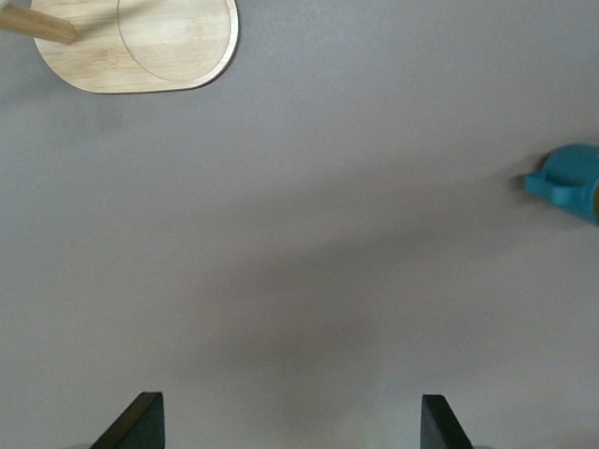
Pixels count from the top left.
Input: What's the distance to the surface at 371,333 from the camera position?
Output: 0.58 m.
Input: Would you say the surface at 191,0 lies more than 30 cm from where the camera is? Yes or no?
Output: Yes.
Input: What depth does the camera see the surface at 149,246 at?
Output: 0.56 m.
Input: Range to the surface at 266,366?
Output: 0.60 m.
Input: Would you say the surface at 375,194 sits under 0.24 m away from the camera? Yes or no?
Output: No.
